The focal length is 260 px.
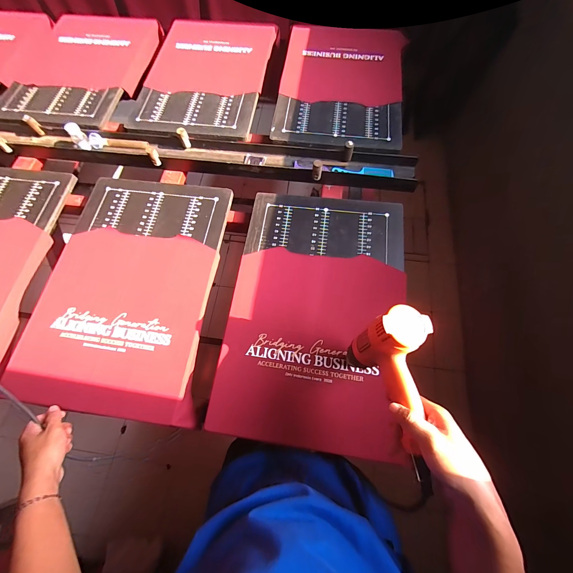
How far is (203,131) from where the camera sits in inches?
32.92

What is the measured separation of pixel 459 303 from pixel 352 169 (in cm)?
122.3

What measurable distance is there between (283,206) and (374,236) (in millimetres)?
256

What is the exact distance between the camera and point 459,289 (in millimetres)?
1563

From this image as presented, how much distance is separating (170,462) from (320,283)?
1277 millimetres

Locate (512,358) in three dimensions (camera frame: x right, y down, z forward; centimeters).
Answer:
(98.1, 31.5, 113.9)

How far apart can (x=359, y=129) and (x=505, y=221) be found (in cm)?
103.4

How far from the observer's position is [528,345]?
1.076m

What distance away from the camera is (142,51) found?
1.018 meters

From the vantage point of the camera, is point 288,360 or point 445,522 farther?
point 288,360

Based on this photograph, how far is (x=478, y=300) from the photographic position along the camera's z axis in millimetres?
1435

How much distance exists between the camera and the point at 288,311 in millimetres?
612

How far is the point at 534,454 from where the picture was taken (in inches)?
40.82

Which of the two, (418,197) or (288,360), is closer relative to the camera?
(288,360)

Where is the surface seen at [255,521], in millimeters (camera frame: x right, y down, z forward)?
(-37, 285, 318)

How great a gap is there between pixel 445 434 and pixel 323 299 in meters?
0.359

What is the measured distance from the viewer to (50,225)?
28.85 inches

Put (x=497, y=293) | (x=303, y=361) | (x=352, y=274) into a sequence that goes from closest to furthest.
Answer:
1. (x=303, y=361)
2. (x=352, y=274)
3. (x=497, y=293)

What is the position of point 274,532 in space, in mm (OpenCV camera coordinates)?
(-13, 274, 291)

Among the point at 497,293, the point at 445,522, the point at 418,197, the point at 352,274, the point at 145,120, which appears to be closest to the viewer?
the point at 445,522

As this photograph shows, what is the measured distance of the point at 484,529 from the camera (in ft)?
0.870

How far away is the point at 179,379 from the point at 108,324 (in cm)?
22.8
